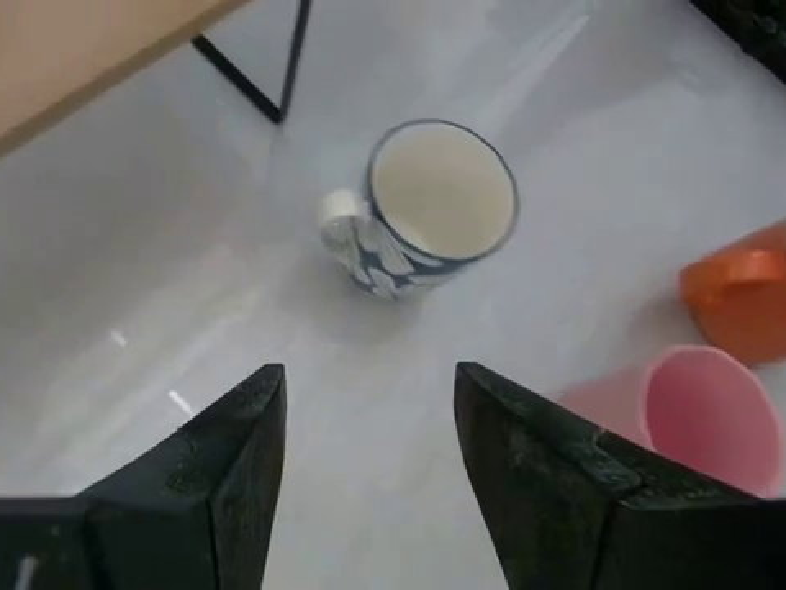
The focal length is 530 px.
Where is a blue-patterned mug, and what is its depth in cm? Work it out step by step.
Pixel: (406, 235)
Edge pixels: (370, 161), (472, 263)
Apparent size = √((472 − 370)² + (263 − 161)²) = 144 px
True size ≈ 7.5 cm
Depth = focal length × true size / apparent size = 530 × 7.5 / 144 = 27.6 cm
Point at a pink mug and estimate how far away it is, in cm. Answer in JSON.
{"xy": [683, 403], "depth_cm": 33.2}
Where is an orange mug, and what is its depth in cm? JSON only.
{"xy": [763, 289], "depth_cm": 35.0}
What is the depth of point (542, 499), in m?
0.072
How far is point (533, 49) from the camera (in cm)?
47.1
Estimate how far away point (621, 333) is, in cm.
40.2
